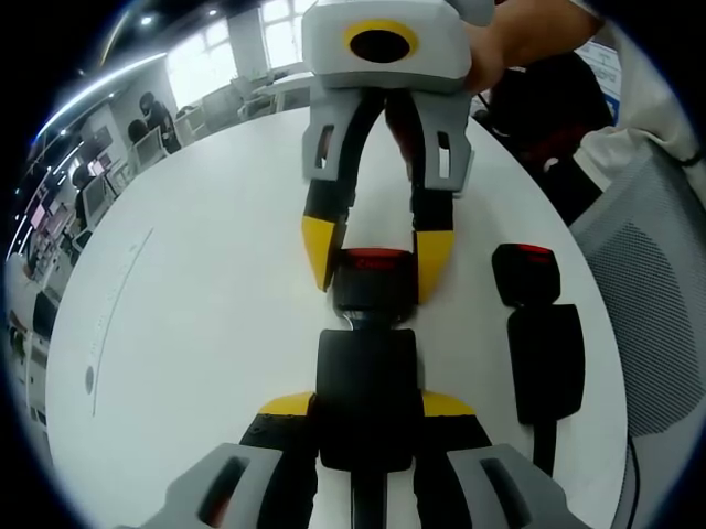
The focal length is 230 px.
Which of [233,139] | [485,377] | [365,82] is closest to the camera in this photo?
[365,82]

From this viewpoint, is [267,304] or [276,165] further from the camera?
[276,165]

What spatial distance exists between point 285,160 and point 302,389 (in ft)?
0.96

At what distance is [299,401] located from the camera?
0.09m

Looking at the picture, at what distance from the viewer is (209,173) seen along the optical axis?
0.31m

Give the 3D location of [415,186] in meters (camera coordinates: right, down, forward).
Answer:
(0.030, -0.053, 0.124)

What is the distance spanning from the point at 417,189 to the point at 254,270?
141mm

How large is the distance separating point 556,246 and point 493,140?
0.26 m

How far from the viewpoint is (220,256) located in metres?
0.19

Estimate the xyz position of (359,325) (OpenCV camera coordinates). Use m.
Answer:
(-0.002, 0.027, 0.134)

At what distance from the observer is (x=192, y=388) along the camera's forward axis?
0.13m

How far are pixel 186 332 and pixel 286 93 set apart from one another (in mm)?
2305

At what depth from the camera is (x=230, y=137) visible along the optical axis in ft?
1.40

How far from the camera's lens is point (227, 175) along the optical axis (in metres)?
0.29

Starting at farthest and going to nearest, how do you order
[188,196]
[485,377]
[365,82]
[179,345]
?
[188,196]
[179,345]
[485,377]
[365,82]

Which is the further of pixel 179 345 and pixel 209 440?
pixel 179 345

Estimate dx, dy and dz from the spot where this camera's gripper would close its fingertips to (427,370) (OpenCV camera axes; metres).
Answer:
(0.036, -0.003, 0.015)

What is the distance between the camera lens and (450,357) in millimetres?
134

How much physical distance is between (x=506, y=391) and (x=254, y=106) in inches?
98.70

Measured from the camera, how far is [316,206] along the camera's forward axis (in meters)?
0.13

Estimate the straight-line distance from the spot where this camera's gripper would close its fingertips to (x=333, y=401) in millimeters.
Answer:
29

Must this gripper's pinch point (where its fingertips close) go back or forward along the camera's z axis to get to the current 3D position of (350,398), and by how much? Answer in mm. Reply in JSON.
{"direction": "back", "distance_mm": 23}

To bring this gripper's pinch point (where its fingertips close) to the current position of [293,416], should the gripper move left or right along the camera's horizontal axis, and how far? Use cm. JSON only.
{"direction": "left", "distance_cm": 3.1}

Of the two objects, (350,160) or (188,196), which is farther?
(188,196)

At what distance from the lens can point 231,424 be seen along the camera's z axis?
11.4 centimetres

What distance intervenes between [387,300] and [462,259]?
81 millimetres

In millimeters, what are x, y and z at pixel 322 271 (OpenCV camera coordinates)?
(-25, -5, 145)
